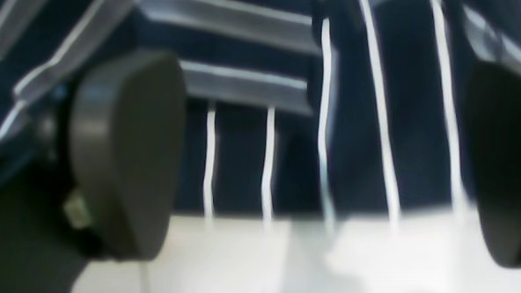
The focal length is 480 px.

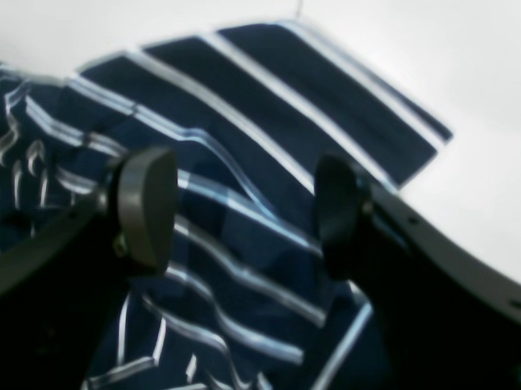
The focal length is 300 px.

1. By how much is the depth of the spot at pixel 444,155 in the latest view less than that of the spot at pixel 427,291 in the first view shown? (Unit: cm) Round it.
6cm
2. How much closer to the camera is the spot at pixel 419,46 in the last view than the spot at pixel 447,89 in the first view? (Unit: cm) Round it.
4cm
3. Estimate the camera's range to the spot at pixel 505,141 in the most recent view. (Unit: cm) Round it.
~14cm
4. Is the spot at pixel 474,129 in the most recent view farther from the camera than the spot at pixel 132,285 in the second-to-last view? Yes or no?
No
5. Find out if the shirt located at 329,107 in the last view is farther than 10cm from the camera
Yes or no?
Yes
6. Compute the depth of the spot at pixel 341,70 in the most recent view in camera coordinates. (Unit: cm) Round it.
~15cm
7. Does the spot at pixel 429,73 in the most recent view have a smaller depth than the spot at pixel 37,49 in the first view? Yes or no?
Yes
